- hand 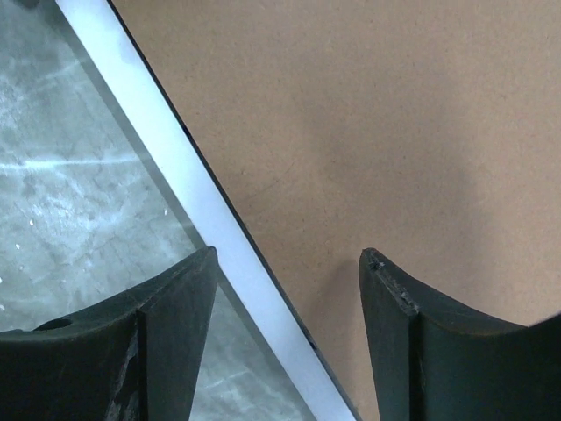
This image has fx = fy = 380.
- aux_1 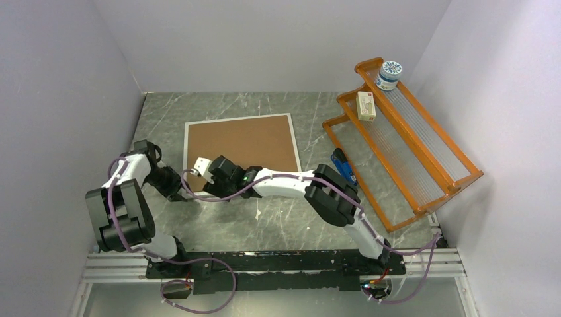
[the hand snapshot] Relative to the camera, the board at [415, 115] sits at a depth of 16.0cm.
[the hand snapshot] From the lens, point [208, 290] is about 13.7cm away.
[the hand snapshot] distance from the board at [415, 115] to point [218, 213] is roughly 9.3cm
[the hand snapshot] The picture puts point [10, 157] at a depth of 14.9cm.
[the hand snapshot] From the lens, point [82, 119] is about 15.2cm away.
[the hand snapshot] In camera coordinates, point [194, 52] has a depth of 14.6cm.
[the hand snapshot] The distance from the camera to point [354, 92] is 15.5cm.
